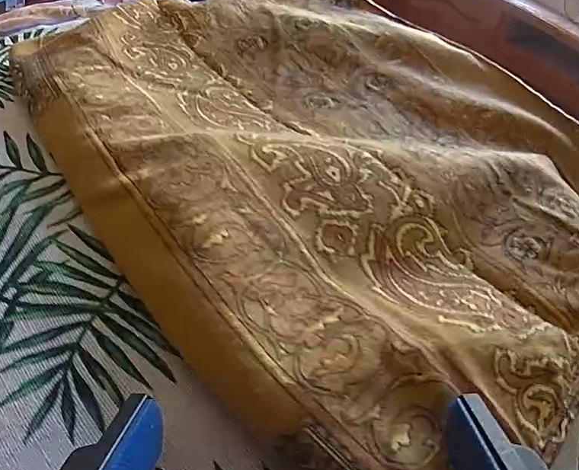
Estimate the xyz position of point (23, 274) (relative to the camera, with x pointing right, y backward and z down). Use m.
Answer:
(-0.095, -0.150, 0.012)

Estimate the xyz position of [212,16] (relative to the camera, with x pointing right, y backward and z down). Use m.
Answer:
(-0.050, -0.279, -0.142)

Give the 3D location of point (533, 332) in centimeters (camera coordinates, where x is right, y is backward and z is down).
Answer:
(7.8, -13.4, 3.0)

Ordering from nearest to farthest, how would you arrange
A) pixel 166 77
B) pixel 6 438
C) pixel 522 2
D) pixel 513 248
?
pixel 6 438 → pixel 513 248 → pixel 166 77 → pixel 522 2

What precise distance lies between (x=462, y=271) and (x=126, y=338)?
11.5 centimetres

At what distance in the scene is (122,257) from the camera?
6.04 inches

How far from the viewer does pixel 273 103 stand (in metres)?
0.231

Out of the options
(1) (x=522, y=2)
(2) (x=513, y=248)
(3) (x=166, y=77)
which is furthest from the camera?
(1) (x=522, y=2)

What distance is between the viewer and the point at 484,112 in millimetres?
244

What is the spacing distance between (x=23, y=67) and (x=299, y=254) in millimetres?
214

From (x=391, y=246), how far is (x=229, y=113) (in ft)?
0.341

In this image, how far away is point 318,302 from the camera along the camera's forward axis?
13.3 centimetres

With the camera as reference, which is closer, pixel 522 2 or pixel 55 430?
pixel 55 430

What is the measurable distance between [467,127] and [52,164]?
0.687 feet

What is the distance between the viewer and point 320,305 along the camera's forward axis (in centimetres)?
13.2

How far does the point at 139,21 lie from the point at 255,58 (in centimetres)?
8.0

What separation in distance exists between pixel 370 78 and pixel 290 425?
0.207 meters

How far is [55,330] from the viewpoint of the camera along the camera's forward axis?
0.137 m

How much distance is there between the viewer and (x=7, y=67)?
10.52 inches

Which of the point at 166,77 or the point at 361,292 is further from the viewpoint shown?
the point at 166,77

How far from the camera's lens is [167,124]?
0.622 ft

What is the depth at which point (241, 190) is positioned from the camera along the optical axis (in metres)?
0.160

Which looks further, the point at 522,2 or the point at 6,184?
the point at 522,2
